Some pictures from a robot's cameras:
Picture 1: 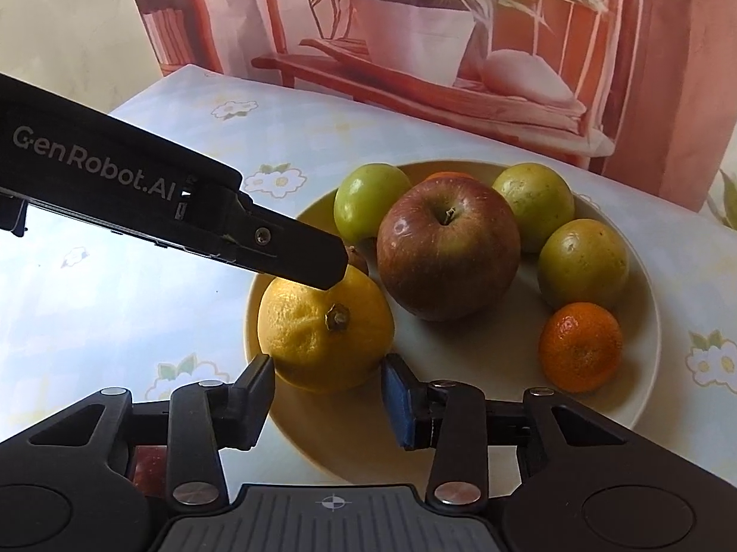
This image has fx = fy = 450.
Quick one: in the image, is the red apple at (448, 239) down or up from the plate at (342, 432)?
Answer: up
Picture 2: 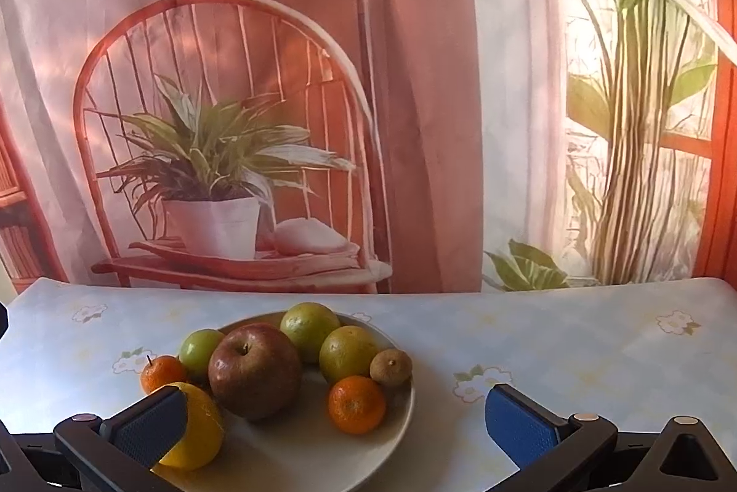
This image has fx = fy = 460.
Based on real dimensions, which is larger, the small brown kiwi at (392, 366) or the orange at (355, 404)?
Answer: orange
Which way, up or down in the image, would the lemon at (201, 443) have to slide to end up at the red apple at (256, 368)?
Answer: up
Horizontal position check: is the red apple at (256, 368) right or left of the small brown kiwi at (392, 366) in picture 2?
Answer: left
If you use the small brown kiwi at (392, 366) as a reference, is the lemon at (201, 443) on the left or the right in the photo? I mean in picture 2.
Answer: left
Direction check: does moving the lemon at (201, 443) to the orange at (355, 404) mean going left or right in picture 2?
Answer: right
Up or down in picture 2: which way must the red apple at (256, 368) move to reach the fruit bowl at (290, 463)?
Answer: down
